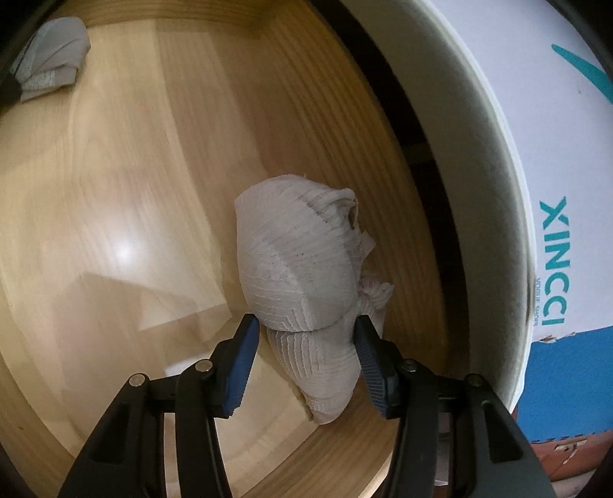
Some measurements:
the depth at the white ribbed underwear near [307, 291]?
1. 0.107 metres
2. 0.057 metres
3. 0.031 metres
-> 1. 0.107 metres
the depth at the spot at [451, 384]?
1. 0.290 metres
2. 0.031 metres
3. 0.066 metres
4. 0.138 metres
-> 3. 0.066 metres
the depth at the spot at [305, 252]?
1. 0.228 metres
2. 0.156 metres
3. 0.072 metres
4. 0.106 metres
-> 4. 0.106 metres
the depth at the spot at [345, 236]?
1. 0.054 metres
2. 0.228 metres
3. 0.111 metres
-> 3. 0.111 metres
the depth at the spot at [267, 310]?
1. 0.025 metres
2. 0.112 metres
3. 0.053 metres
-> 2. 0.112 metres
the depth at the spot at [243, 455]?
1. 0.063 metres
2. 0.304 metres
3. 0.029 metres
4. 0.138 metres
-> 4. 0.138 metres
